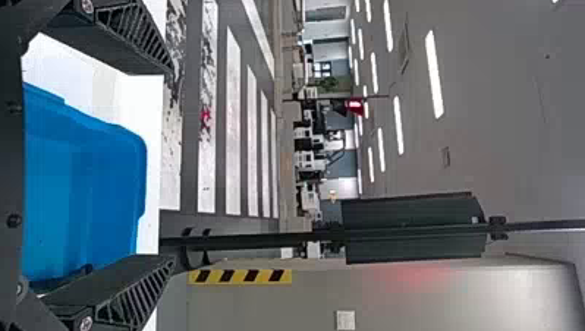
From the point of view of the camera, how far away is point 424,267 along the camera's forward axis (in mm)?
2265

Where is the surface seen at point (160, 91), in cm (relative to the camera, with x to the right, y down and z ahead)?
(-29.0, -16.3, 69.4)

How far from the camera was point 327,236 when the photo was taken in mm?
1620

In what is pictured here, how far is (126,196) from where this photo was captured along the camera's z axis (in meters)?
0.47

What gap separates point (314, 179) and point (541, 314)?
6.69 metres

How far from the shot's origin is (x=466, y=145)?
3676 mm

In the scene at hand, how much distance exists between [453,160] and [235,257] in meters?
2.96

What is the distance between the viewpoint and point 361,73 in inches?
292.78

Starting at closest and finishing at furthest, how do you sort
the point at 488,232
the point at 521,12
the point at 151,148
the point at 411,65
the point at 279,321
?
1. the point at 151,148
2. the point at 488,232
3. the point at 279,321
4. the point at 521,12
5. the point at 411,65

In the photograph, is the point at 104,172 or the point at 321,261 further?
the point at 321,261

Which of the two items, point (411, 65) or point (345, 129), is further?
point (345, 129)

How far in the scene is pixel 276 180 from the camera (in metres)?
6.80

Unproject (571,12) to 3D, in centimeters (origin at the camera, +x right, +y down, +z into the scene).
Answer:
(182.5, -100.6, 207.9)

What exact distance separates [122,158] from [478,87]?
369.0 cm

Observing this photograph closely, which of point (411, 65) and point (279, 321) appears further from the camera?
point (411, 65)

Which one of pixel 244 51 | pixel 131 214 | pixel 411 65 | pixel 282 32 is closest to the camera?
pixel 131 214

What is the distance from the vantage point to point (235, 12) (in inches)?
164.26

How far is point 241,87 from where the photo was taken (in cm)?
429.9

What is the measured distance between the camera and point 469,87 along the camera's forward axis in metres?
3.52

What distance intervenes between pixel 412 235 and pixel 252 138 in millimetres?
3515

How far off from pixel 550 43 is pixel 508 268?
1.63 metres

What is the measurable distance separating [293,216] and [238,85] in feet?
12.98

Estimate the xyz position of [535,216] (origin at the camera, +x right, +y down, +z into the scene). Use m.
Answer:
(1.938, 0.403, 2.527)
